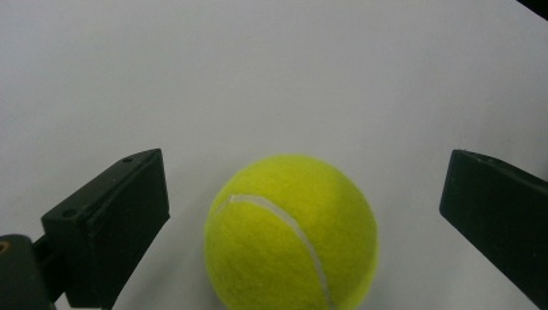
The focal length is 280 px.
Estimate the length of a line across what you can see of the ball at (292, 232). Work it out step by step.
Real size: about 5.9 cm
Edges: (206, 232), (376, 232)
Apparent size = 376 - 206 = 170 px
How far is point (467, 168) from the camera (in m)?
0.085
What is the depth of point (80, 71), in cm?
15.2
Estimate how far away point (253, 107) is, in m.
0.169
